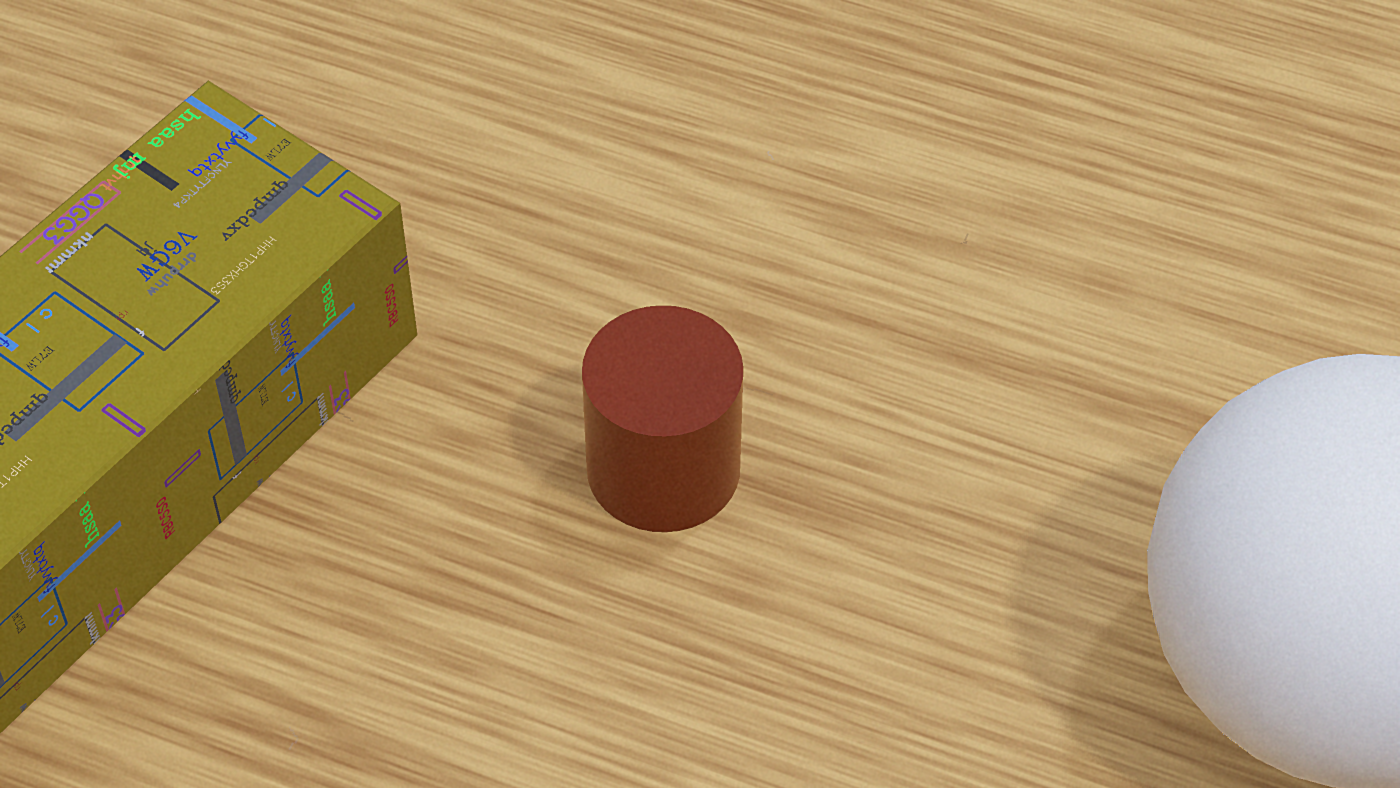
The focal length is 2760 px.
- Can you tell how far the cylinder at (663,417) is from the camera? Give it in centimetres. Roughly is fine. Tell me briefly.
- 45 cm.
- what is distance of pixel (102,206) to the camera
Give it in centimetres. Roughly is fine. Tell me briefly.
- Approximately 46 cm.
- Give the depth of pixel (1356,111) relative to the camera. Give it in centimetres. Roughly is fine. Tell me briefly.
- About 52 cm from the camera.
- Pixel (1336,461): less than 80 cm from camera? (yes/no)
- yes
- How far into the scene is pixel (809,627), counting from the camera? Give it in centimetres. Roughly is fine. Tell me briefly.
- 46 cm.
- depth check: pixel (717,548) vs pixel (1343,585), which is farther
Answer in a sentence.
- Pixel (717,548) is the farther one.
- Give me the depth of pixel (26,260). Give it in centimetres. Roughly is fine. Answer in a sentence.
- I'd say 45 cm.
